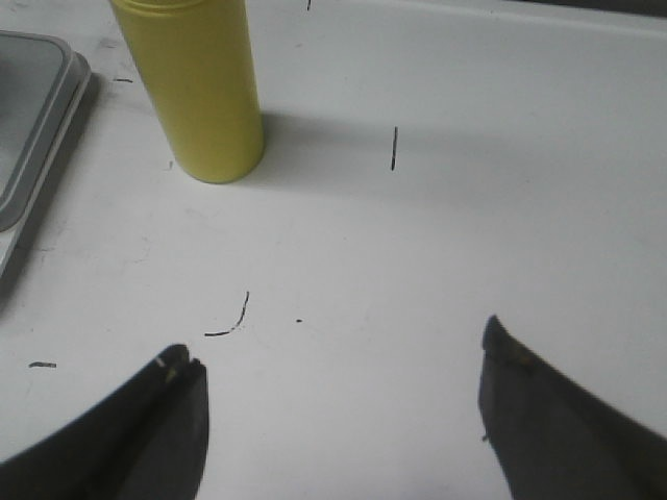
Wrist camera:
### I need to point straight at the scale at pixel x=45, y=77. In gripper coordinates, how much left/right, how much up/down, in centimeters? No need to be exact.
Left 19 centimeters, up 5 centimeters.

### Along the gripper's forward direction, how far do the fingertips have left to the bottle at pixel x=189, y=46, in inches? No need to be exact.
6 inches.

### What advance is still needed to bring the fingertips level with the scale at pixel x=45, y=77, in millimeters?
255 millimeters.

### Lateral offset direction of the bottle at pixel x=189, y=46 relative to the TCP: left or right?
Left.

